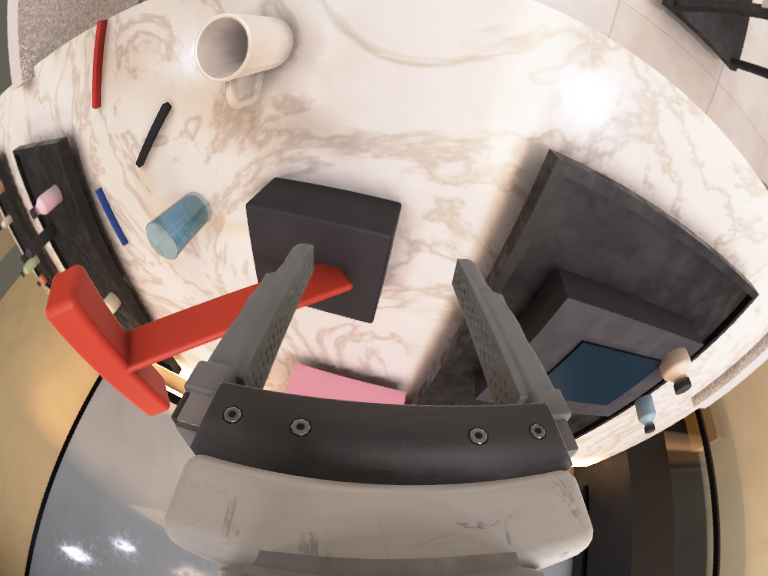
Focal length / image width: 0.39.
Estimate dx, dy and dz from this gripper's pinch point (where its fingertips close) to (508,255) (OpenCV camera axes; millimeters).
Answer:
(144, -24, 156)

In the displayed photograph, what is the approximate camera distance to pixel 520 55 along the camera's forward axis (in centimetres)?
21.3

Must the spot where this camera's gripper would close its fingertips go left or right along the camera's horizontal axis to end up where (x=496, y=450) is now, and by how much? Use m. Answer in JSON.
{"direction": "right", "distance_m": 0.023}

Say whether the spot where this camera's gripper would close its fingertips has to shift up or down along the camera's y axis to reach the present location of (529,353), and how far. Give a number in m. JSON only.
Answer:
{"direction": "down", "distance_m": 0.037}

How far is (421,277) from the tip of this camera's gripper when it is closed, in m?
0.29

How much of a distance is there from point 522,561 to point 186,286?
2.491 feet

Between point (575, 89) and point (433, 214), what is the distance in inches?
9.31

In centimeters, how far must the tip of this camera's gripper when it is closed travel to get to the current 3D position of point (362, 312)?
24.7

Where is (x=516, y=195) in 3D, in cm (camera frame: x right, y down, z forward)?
(16.2, -11.3, 32.7)

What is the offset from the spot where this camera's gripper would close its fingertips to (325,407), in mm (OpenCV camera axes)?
(-13, 39, -108)

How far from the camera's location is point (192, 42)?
233mm

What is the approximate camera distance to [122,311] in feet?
2.41

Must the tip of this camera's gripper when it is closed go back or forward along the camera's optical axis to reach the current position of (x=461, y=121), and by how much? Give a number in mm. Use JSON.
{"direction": "forward", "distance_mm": 113}

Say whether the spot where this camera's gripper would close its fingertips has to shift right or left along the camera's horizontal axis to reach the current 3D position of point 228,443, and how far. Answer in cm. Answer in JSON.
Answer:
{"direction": "left", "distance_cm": 3.1}

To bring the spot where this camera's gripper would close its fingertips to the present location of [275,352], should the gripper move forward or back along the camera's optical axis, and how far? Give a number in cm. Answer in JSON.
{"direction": "back", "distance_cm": 6.2}

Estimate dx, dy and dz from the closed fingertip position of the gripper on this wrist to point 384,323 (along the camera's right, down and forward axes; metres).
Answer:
(0.001, 0.079, 0.379)

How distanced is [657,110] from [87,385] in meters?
2.45

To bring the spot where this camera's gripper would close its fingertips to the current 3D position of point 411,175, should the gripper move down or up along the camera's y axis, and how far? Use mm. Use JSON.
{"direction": "up", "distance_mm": 122}

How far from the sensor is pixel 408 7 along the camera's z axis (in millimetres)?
201

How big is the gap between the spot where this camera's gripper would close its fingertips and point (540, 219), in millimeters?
209
